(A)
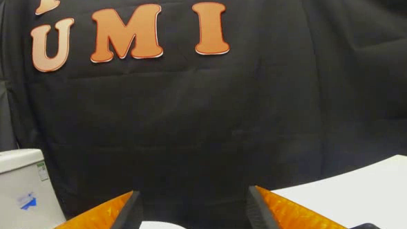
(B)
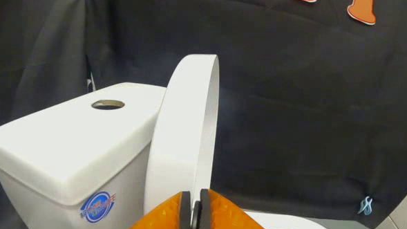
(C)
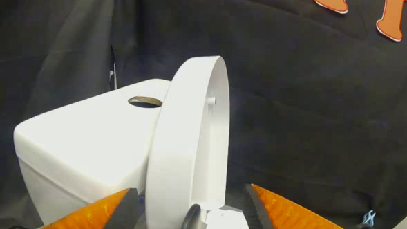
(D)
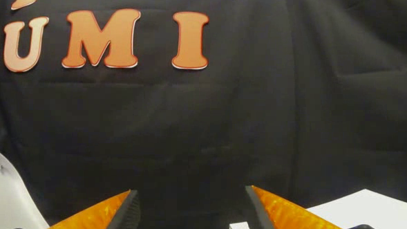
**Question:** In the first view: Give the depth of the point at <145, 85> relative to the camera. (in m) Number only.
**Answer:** 1.143

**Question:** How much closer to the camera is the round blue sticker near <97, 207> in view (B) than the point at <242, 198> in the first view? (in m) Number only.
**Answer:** 1.042

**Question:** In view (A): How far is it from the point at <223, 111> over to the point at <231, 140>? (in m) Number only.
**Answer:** 0.185

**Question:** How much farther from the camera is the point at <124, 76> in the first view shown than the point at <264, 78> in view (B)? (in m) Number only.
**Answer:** 0.166

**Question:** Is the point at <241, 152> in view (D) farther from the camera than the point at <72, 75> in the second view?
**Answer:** Yes

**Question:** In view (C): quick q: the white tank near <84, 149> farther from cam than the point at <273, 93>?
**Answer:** No

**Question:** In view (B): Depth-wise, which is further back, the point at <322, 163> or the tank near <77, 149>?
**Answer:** point at <322, 163>

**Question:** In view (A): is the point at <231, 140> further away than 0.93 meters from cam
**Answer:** Yes

